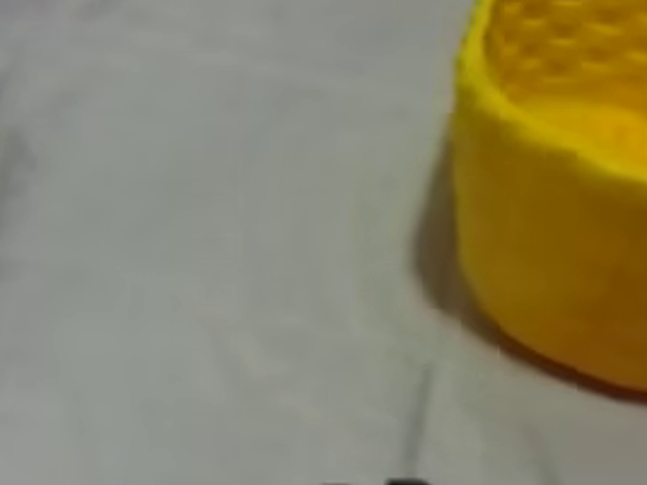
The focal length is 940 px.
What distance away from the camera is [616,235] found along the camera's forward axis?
28.6cm

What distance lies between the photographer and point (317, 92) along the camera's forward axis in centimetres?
46.7

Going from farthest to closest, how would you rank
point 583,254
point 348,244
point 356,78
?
1. point 356,78
2. point 348,244
3. point 583,254

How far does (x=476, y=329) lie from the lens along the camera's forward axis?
0.362 metres

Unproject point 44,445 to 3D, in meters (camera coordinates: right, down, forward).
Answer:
(-0.095, 0.067, 0.302)

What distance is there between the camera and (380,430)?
32.3 centimetres

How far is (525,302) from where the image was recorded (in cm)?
33.3

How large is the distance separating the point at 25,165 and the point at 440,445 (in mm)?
221

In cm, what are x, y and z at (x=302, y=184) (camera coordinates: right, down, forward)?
(-0.9, -2.6, 41.5)

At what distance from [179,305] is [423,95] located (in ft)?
0.619

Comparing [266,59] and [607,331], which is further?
[266,59]

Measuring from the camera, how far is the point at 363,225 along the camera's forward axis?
15.71 inches

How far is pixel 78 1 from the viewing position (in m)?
0.515

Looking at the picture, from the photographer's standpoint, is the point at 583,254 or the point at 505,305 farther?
the point at 505,305

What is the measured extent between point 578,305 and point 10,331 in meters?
0.206

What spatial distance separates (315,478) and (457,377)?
7.1 cm

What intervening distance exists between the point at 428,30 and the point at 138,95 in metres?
0.175

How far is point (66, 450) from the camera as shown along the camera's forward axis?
30.2cm

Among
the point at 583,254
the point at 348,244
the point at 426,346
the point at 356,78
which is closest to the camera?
the point at 583,254

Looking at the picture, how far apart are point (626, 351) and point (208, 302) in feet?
0.515

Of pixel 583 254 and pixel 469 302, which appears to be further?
pixel 469 302

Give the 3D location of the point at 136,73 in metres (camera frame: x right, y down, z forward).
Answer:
(-0.095, -0.086, 0.465)

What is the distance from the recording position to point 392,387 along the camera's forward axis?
1.108 ft
